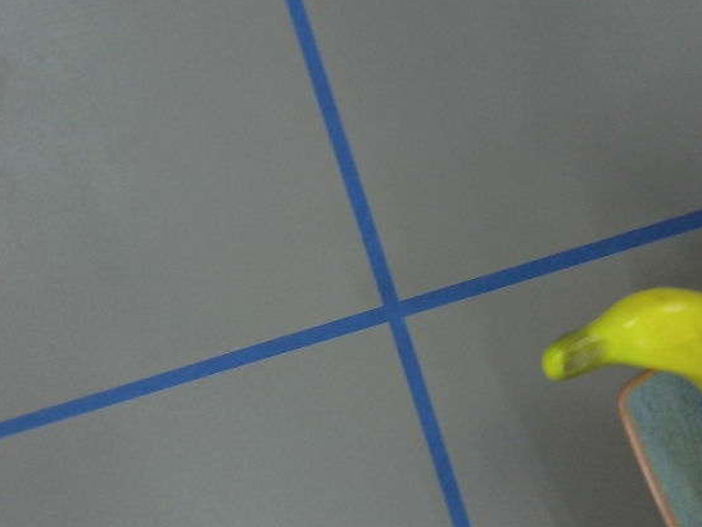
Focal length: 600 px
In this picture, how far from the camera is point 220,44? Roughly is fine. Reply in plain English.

The camera sees point 220,44 at a depth of 39cm.

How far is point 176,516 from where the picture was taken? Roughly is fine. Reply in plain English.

The camera is separated from point 176,516 by 39cm.

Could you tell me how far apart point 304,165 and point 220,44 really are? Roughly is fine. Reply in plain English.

distance from point 304,165 to point 220,44 is roughly 10cm

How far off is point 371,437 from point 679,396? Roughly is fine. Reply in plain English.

The segment joining point 679,396 and point 371,437 has a length of 18cm.

